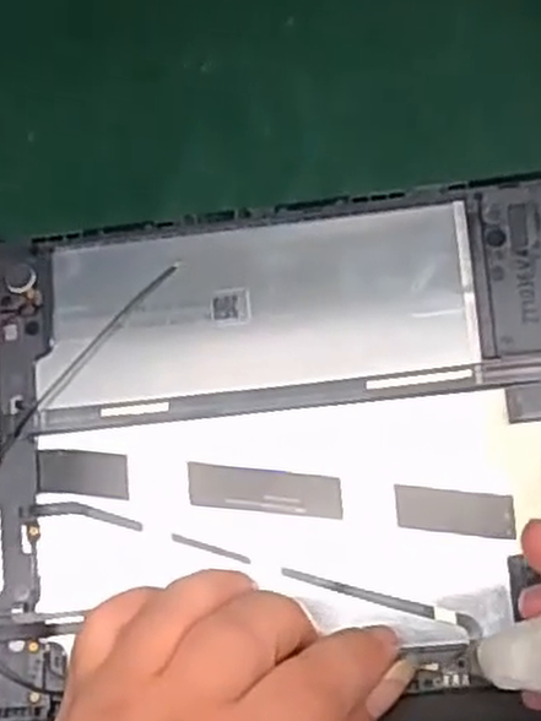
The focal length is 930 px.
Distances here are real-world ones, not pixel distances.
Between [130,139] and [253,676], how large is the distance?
0.197m

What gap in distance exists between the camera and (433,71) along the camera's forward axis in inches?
13.06

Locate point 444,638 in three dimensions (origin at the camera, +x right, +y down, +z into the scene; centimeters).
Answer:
(5.0, 7.9, 25.9)

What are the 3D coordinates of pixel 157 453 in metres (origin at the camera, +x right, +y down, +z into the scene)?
(-0.034, 0.028, 0.283)

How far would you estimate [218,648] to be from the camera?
0.745ft

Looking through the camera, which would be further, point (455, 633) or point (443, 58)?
point (443, 58)

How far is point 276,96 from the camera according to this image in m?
0.339

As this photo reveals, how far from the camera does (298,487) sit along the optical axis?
275 mm

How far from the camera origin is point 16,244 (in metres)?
0.307

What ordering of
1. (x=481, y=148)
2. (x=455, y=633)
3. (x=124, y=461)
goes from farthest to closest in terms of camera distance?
(x=481, y=148), (x=124, y=461), (x=455, y=633)

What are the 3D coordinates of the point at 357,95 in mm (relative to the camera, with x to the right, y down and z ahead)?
(30, -91, 335)

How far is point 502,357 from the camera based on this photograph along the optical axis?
275mm

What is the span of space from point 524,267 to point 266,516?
106 millimetres

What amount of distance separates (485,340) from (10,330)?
5.79 inches

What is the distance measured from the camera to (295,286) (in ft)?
0.961

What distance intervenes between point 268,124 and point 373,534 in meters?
0.151

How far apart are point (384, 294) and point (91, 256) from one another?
0.094 m

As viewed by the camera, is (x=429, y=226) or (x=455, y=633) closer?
(x=455, y=633)

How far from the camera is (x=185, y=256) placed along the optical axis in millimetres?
299

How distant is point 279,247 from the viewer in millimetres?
296

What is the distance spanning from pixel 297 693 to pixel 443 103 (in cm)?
20.6

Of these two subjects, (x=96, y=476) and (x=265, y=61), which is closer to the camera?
(x=96, y=476)

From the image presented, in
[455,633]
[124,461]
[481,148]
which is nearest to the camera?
[455,633]
